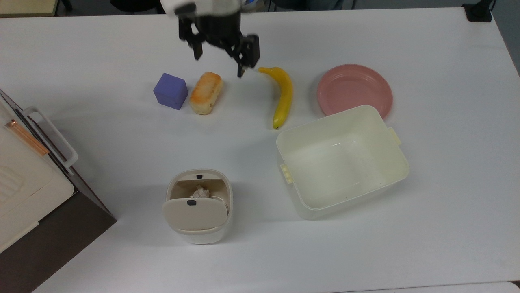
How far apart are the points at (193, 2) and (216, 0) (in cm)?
3.2
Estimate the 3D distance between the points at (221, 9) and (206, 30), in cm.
5.8
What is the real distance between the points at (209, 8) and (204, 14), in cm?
2.4
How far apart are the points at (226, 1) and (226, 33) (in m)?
0.069
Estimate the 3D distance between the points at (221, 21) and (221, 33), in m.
0.025
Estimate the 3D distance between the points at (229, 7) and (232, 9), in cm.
2.3
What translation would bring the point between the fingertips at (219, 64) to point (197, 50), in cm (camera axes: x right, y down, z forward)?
-4.0, -2.4, -1.7
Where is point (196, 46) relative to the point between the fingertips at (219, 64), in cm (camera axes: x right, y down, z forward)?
-4.0, -2.8, -2.9
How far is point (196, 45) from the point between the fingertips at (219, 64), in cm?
5.8
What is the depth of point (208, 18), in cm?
55.5
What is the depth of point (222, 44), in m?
0.618
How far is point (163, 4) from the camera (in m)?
0.508
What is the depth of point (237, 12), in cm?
57.0
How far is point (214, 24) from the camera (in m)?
0.564
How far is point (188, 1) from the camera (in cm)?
50.9
